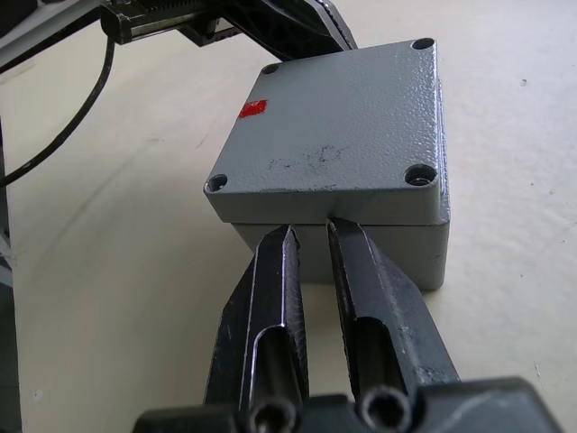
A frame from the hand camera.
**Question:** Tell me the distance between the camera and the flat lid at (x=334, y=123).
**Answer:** The camera is 114 mm from the flat lid at (x=334, y=123).

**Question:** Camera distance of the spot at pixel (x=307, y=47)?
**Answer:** The spot at pixel (x=307, y=47) sits about 151 mm away.

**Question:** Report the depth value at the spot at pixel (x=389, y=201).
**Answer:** Depth: 92 mm.

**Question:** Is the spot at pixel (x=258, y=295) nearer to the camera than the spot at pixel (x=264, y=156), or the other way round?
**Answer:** The spot at pixel (x=258, y=295) sits closer.

